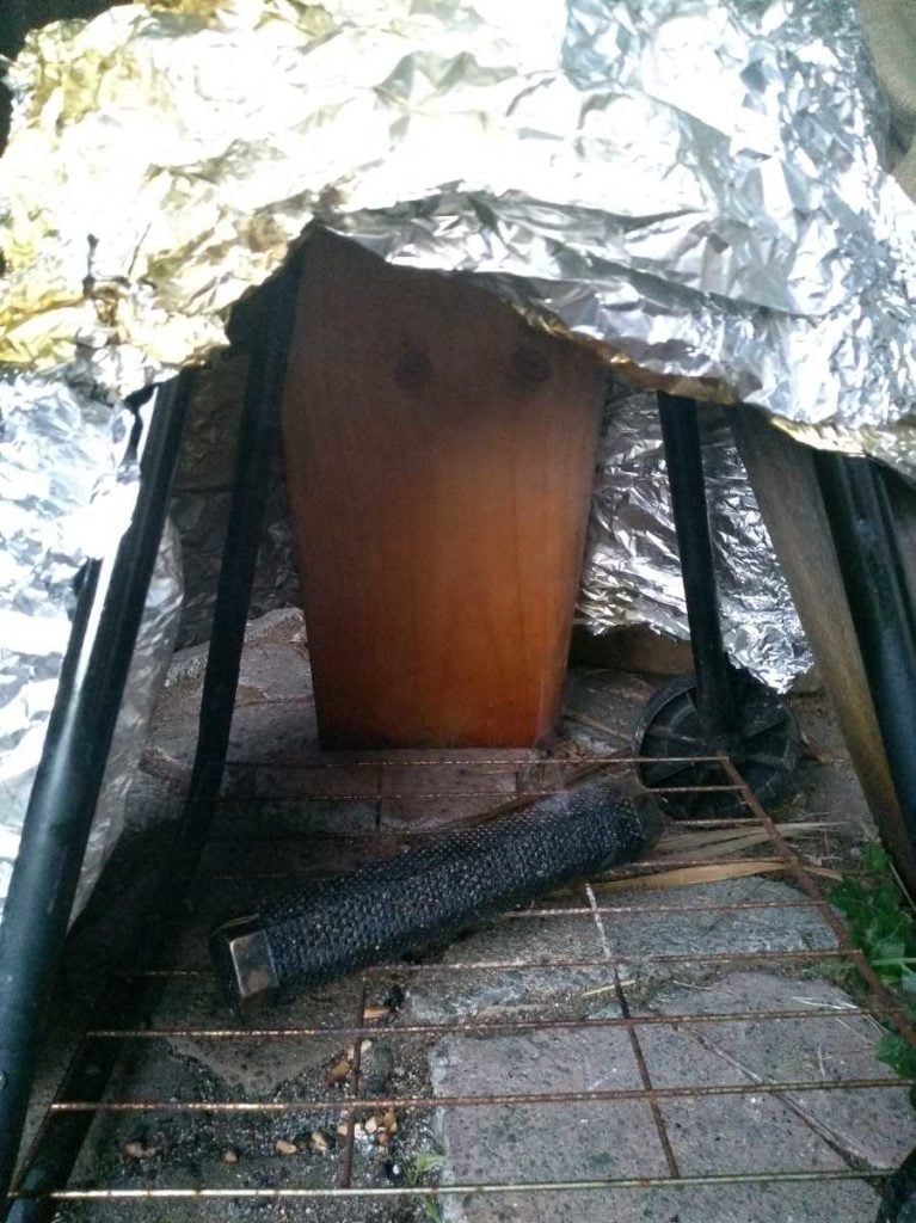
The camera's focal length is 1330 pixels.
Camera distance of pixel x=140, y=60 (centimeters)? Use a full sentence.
The estimated depth of pixel x=140, y=60 from the camera is 57.2 centimeters.
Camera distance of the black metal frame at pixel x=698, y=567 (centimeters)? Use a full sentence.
The estimated depth of the black metal frame at pixel x=698, y=567 from the camera is 87.4 centimeters.
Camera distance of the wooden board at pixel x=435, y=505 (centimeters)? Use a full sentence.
The estimated depth of the wooden board at pixel x=435, y=505 from the camera is 92.0 centimeters.
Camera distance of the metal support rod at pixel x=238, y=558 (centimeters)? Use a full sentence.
The estimated depth of the metal support rod at pixel x=238, y=558 from the camera is 82.4 centimeters.
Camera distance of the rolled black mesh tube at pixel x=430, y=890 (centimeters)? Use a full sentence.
The estimated depth of the rolled black mesh tube at pixel x=430, y=890 from the camera is 75.1 centimeters.
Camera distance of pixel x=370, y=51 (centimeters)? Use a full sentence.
The estimated depth of pixel x=370, y=51 from the camera is 57.0 centimeters.
